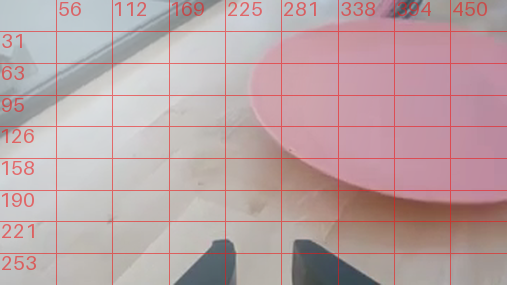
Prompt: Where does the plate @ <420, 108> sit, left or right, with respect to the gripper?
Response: Right.

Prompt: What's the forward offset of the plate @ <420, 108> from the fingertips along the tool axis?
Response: Around 28.5cm.

